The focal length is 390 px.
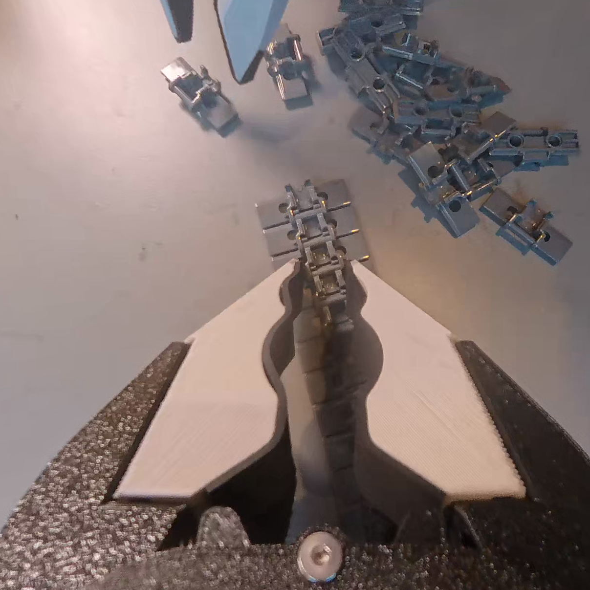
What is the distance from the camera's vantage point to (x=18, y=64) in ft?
0.614

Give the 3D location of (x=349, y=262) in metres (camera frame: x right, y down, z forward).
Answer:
(0.021, -0.012, 0.144)

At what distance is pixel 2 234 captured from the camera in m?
0.171

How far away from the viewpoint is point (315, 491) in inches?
5.55

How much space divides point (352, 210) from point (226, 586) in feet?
0.455

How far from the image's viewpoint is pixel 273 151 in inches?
6.74

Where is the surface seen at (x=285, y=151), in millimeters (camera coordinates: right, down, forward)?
(-3, -61, 171)

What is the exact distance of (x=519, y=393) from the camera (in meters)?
0.077

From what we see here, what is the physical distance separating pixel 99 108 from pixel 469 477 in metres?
0.196

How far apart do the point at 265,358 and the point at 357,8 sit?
0.168m

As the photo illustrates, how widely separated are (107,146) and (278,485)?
0.160 metres

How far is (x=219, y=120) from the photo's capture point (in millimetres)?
173

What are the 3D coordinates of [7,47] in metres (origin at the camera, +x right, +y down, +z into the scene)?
(-0.124, -0.108, 0.190)

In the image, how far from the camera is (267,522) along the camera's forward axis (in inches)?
5.49

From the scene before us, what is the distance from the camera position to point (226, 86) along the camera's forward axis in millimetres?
179

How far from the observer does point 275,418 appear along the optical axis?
0.076 meters

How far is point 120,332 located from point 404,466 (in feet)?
0.419
